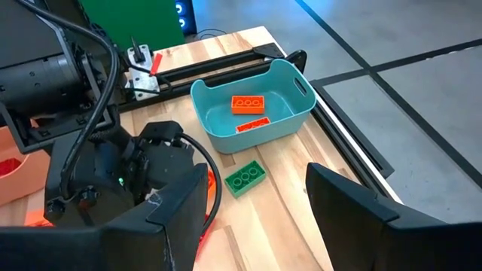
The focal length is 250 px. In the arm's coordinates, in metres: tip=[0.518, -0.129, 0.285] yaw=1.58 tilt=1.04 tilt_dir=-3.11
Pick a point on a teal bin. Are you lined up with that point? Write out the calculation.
Teal bin: pixel (215, 104)
Spot straight below the gripper: below the image
Offset right in the image ~ -0.074 m
Offset up in the image ~ 0.311 m
Image right, in the arm's axes = (cos(yaw), sin(yaw)) = (cos(1.58), sin(1.58)) = (-0.009, 1.000)
Image up, in the arm's axes = (-sin(yaw), cos(yaw)) = (-1.000, -0.009)
Move = offset right * image right + offset up * image up = -0.074 * (-0.009, 1.000) + 0.311 * (-1.000, -0.009) = (-0.310, -0.077) m
Goal = tip + move = (0.518, -0.129) + (-0.310, -0.077) = (0.208, -0.206) m
Length of the move = sqrt((-0.310)**2 + (-0.077)**2) = 0.319 m
Lined up (within 0.02 m)? 0.319 >= 0.02, so no
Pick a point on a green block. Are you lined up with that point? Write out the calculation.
Green block: pixel (246, 178)
Spot straight below the gripper: below the image
Offset right in the image ~ -0.012 m
Offset up in the image ~ 0.145 m
Image right, in the arm's axes = (cos(yaw), sin(yaw)) = (cos(1.58), sin(1.58)) = (-0.009, 1.000)
Image up, in the arm's axes = (-sin(yaw), cos(yaw)) = (-1.000, -0.009)
Move = offset right * image right + offset up * image up = -0.012 * (-0.009, 1.000) + 0.145 * (-1.000, -0.009) = (-0.145, -0.013) m
Goal = tip + move = (0.518, -0.129) + (-0.145, -0.013) = (0.373, -0.142) m
Length of the move = sqrt((-0.145)**2 + (-0.013)**2) = 0.146 m
Lined up (within 0.02 m)? 0.146 >= 0.02, so no
